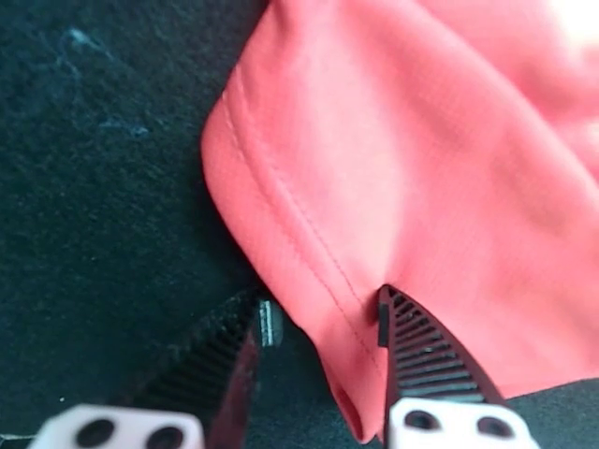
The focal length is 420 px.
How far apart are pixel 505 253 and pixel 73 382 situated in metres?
0.152

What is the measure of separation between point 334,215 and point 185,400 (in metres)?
0.062

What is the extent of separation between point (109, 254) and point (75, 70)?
2.06 inches

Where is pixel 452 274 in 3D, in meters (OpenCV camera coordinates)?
(0.049, 0.017, 0.132)

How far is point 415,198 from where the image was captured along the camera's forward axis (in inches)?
4.96

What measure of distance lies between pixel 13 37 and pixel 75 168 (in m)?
0.034

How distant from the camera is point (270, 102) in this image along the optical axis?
0.107 metres

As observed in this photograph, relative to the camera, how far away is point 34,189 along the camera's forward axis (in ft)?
0.387

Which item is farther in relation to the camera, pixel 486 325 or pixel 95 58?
pixel 486 325

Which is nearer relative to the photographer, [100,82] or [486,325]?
[100,82]

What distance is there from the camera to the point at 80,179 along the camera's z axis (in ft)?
0.382

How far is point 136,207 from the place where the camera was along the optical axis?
0.120 meters

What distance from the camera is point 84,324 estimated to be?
13.9 cm

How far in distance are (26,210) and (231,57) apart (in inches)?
2.88

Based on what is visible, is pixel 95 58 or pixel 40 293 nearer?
pixel 95 58

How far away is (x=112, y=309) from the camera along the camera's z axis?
0.136 meters

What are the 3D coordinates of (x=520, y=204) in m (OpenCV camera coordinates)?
(0.065, -0.004, 0.123)

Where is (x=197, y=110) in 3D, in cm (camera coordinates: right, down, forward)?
(-2.5, -2.8, 10.9)

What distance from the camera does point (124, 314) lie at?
0.451ft

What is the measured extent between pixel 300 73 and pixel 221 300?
0.241 ft

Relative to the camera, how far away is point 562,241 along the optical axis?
0.410ft
